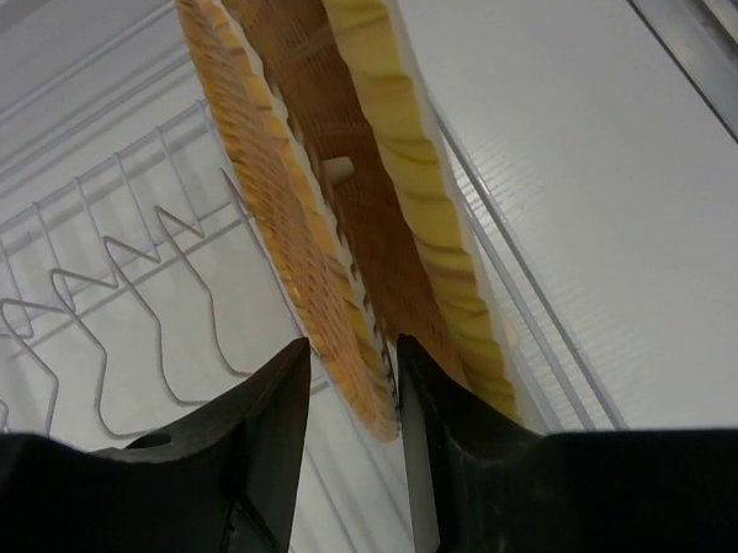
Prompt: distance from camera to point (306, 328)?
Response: 25.9 centimetres

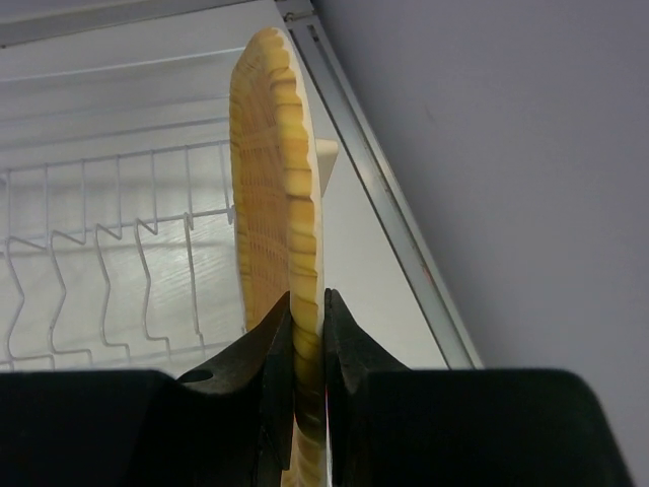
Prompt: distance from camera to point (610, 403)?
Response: 35.0 centimetres

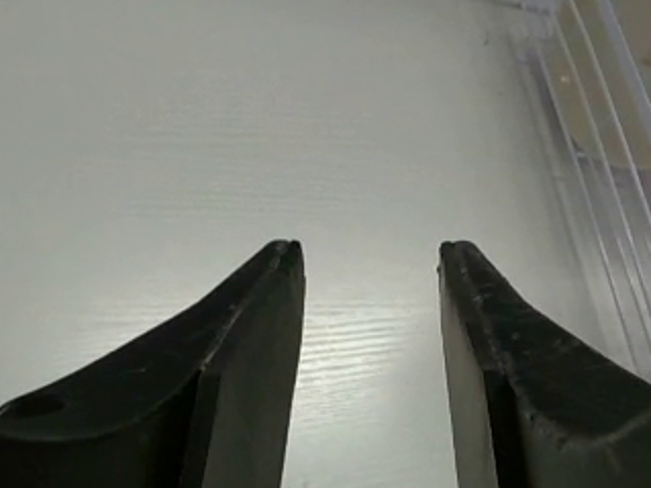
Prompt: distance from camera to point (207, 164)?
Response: 47.1 centimetres

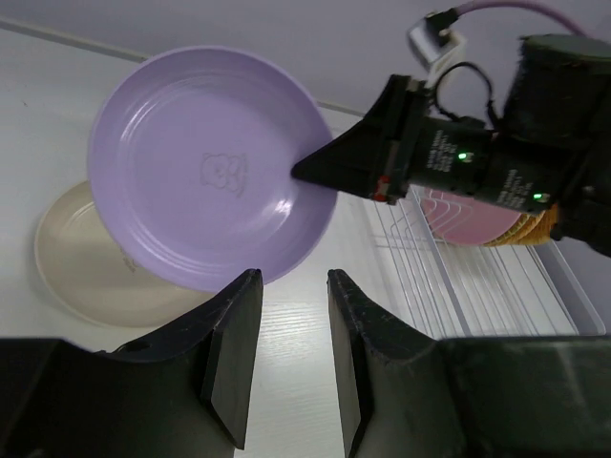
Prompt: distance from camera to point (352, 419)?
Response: 7.7 centimetres

